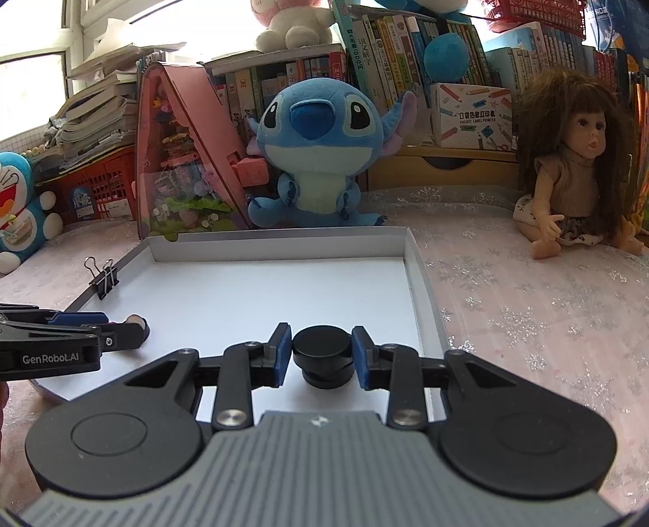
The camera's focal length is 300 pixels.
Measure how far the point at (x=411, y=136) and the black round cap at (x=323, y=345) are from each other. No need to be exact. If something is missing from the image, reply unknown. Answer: 36 cm.
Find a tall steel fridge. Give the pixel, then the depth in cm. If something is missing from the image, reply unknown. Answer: unknown
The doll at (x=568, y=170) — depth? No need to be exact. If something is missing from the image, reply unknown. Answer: 27 cm.
